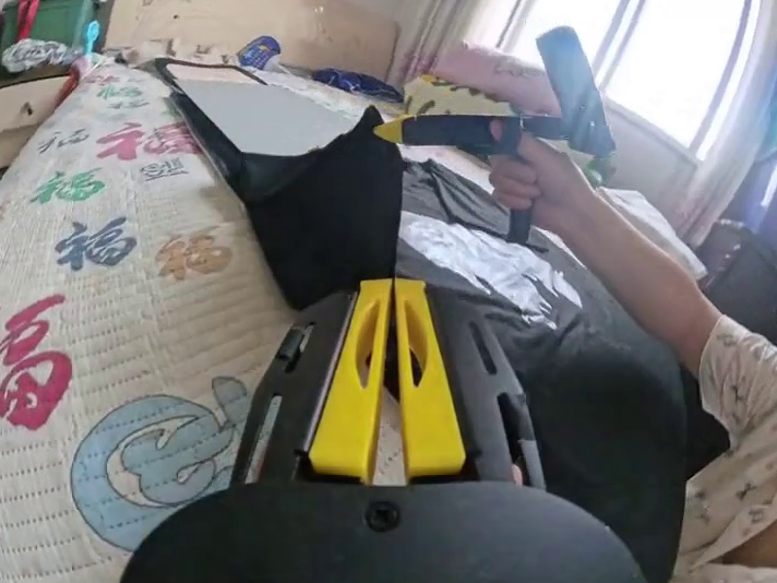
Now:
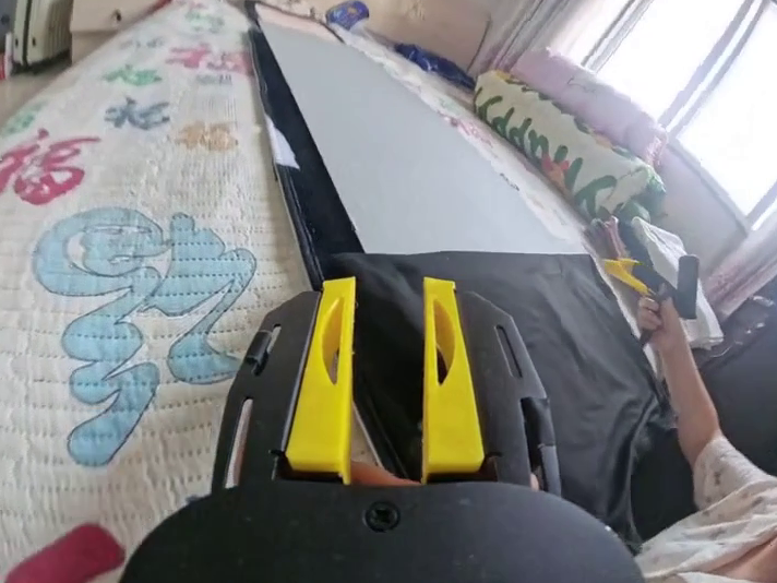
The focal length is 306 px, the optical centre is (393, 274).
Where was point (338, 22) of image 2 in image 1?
[252, 63]
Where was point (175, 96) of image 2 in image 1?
[127, 205]
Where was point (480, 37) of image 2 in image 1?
[391, 46]
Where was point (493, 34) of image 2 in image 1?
[404, 40]
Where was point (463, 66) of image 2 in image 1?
[382, 78]
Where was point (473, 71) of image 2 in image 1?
[392, 81]
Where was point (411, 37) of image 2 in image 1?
[325, 62]
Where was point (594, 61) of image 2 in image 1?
[506, 43]
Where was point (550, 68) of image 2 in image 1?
[473, 61]
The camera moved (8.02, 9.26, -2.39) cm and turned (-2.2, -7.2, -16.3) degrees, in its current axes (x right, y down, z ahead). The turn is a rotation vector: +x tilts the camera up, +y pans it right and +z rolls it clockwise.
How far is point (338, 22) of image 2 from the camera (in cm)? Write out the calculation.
In image 1: (252, 63)
Lens distortion: too large to triangulate
Depth ≈ 177.4 cm
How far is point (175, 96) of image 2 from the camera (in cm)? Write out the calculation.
In image 1: (127, 205)
Lens distortion: too large to triangulate
Depth ≈ 37.0 cm
